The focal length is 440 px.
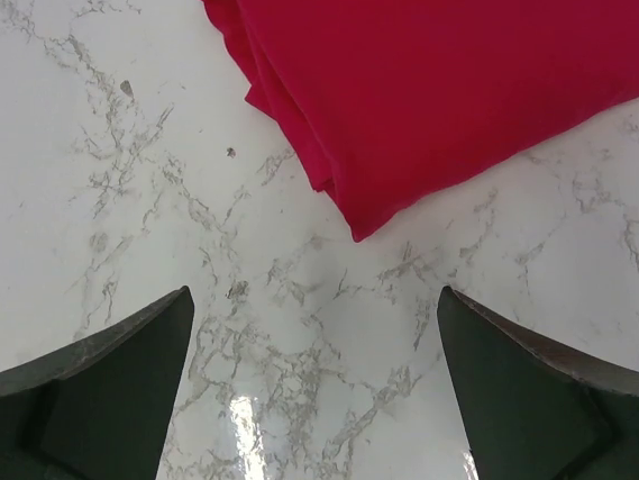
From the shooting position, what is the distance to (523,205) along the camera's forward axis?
0.222 metres

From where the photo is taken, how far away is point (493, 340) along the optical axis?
4.08 inches

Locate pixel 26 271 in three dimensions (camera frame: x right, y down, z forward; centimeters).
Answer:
(-18.1, 1.9, 26.8)

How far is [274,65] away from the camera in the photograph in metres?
0.234

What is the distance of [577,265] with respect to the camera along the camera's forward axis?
0.688 feet

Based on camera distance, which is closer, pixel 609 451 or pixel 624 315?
pixel 609 451

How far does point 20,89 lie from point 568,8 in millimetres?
348

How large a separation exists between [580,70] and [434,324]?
134 millimetres

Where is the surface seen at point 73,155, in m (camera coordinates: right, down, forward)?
(-0.161, -0.055, 0.285)

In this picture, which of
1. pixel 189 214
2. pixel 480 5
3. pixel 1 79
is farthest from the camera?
pixel 1 79

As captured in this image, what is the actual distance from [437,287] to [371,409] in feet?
0.223

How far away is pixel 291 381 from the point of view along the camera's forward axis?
221mm

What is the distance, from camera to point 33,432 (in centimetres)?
6.8

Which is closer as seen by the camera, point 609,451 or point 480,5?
point 609,451

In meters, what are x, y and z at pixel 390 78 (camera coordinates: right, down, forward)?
(0.036, -0.081, 0.220)

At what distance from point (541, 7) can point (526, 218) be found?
0.102m

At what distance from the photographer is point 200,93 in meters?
0.279

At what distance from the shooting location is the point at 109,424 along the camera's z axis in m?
0.092

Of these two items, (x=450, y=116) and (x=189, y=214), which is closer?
(x=450, y=116)

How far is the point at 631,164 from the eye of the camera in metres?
0.217

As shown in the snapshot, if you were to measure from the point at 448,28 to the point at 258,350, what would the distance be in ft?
0.634

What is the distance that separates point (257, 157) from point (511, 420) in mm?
201

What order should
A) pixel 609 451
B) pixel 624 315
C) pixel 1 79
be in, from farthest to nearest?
pixel 1 79 → pixel 624 315 → pixel 609 451
